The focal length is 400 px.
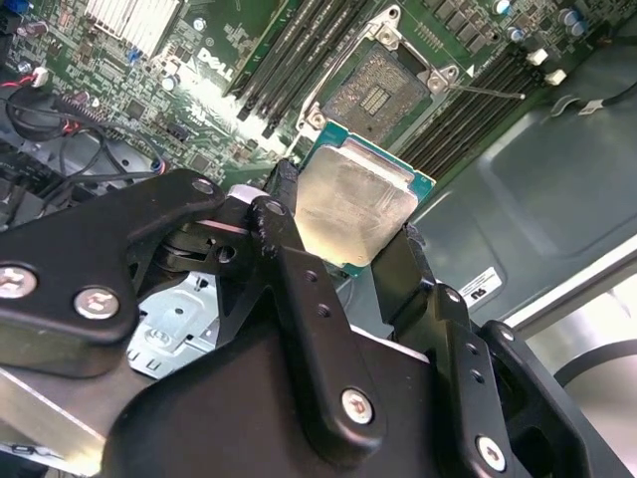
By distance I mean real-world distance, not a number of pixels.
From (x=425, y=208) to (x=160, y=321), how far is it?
0.224m

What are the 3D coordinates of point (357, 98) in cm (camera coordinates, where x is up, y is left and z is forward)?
(9.7, -2.9, 27.5)

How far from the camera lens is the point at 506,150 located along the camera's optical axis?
28.6 cm

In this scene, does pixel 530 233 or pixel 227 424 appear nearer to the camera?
pixel 227 424

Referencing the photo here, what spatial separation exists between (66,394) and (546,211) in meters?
0.240

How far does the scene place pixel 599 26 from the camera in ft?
0.816

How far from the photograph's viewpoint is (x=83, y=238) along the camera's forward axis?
69 millimetres

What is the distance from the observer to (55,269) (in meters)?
0.061

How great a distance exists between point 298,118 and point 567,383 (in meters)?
0.307

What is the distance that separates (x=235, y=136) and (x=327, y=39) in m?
0.096

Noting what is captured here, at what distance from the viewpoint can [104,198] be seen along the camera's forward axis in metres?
0.081

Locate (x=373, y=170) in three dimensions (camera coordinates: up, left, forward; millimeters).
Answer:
(23, -20, 135)

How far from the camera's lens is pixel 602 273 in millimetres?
174

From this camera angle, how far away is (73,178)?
0.284 metres

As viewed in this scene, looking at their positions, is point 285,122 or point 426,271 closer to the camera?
point 426,271

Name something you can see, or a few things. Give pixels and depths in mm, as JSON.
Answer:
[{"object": "cpu", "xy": [353, 204], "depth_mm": 142}]

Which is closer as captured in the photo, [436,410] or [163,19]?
[436,410]

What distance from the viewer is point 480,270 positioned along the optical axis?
0.240 m
